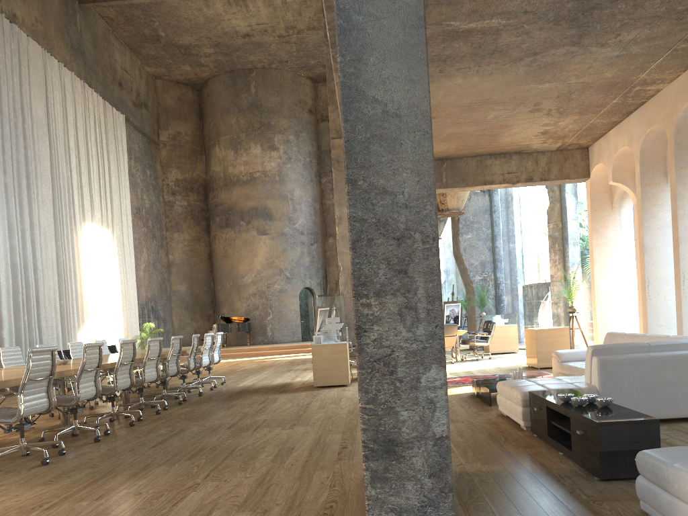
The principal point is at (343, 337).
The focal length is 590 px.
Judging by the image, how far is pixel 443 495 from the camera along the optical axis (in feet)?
9.74

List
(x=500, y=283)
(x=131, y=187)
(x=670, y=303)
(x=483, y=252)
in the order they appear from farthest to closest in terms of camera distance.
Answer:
(x=500, y=283), (x=131, y=187), (x=483, y=252), (x=670, y=303)

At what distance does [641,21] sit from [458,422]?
4359 mm

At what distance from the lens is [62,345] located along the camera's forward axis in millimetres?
15531

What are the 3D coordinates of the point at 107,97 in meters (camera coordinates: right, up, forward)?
(-7.84, 7.97, 19.60)

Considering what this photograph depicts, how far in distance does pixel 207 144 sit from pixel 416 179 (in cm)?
2433

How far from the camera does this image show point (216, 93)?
24.5 m

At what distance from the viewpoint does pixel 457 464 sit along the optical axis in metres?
4.24

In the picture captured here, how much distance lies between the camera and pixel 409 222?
2937 millimetres

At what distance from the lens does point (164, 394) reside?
29.2 feet

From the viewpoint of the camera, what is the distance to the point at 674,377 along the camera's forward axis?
5180 mm

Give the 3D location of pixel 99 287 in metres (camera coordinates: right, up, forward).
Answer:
(-7.31, 1.52, 17.68)

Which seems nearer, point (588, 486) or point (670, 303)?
point (588, 486)

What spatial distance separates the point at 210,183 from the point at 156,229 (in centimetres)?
347

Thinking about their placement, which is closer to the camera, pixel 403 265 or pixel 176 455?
pixel 403 265

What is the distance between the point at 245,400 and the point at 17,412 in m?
4.05

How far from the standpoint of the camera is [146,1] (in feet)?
59.1

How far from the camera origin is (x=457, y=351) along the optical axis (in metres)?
13.4

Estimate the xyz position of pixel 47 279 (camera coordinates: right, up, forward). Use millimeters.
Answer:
(-7483, 1463, 14896)

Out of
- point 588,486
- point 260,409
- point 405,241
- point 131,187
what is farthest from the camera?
point 131,187

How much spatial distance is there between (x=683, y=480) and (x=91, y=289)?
1719cm

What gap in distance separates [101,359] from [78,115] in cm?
1365

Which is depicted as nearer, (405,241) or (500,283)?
(405,241)
